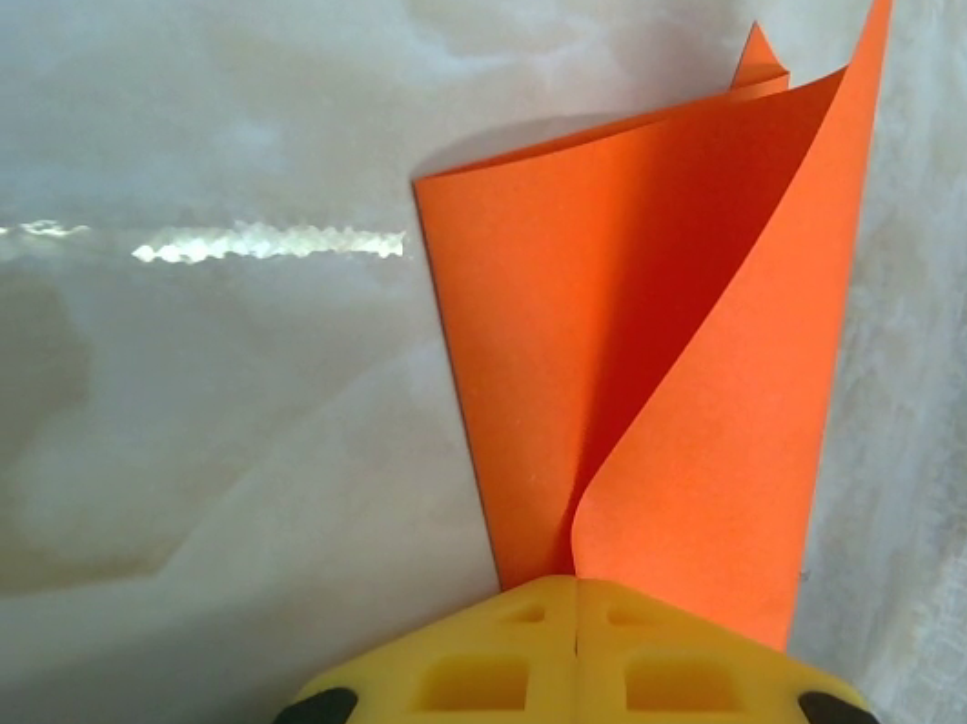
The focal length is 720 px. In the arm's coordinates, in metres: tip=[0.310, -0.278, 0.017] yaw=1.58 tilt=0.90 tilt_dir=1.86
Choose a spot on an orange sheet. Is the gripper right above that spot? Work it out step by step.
Orange sheet: at (641, 273)
Where the gripper would land: (545, 599)
Offset right in the image ≈ 0.011 m
Offset up in the image ≈ 0.044 m
Image right, in the arm's axes = (cos(yaw), sin(yaw)) = (cos(1.58), sin(1.58)) = (-0.009, 1.000)
Image up, in the arm's axes = (-sin(yaw), cos(yaw)) = (-1.000, -0.009)
Move = offset right × image right + offset up × image up = 0.011 × (-0.009, 1.000) + 0.044 × (-1.000, -0.009) = (-0.044, 0.011) m
Target = tip + move = (0.310, -0.278) + (-0.044, 0.011) = (0.266, -0.267) m
Distance to move = √((-0.044)² + 0.011²) = 0.045 m
Lined up (within 0.02 m)? 0.045 ≥ 0.02, so no
